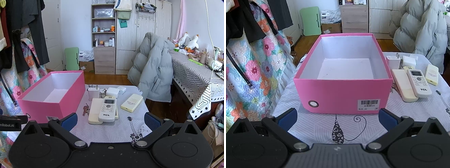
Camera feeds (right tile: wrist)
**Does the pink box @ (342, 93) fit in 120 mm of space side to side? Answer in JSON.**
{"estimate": false}

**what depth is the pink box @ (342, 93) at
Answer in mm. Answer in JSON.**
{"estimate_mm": 259}

